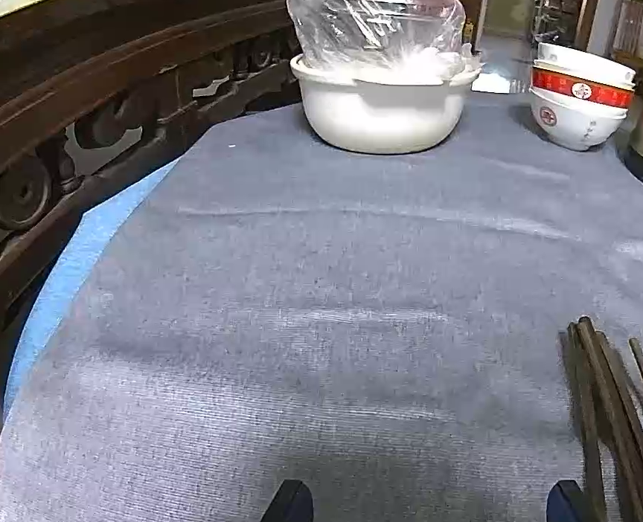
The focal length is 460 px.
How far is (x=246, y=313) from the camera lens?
0.257 meters

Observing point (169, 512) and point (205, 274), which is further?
point (205, 274)

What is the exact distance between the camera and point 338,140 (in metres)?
0.428

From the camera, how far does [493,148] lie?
1.457 feet

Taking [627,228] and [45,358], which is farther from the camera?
[627,228]

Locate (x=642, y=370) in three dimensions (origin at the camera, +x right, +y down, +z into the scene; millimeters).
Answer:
(170, 52, 195)

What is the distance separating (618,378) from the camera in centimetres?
19.0

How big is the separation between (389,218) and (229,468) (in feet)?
0.690

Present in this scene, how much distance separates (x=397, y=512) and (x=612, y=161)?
468mm

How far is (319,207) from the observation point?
0.348m

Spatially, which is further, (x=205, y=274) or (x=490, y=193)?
(x=490, y=193)

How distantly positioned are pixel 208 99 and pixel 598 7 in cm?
444.0

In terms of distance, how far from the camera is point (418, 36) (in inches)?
13.94

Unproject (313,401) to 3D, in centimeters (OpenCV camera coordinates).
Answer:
(-0.5, 6.4, 20.6)

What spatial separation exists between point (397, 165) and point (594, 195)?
0.604 ft

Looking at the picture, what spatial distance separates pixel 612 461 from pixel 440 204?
232mm

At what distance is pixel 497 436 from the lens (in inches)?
7.16

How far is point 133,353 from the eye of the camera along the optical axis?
0.783 ft

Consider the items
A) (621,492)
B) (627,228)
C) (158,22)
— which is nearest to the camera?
(621,492)

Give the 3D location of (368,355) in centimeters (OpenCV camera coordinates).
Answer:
(2.4, 4.8, 22.7)

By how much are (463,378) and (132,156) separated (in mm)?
391

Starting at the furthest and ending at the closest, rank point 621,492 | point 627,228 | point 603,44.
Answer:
point 603,44
point 627,228
point 621,492

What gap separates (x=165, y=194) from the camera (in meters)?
0.382
